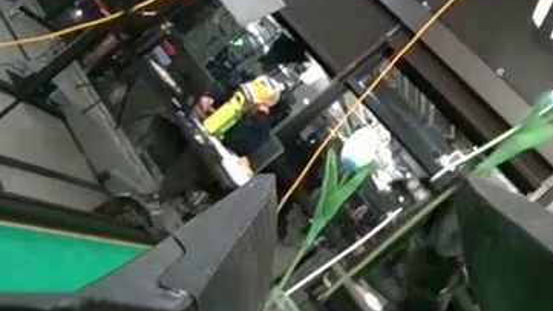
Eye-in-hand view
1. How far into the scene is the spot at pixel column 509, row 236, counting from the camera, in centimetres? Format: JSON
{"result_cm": 7.9}
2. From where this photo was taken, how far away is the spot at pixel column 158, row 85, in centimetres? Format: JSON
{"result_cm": 231.9}
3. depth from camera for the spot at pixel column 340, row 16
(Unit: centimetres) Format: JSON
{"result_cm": 370.4}
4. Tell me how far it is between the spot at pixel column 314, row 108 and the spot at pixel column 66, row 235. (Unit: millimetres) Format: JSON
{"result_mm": 3151}
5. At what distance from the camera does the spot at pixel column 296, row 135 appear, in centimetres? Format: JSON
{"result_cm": 365.9}
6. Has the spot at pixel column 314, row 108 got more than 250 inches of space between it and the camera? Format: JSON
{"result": false}
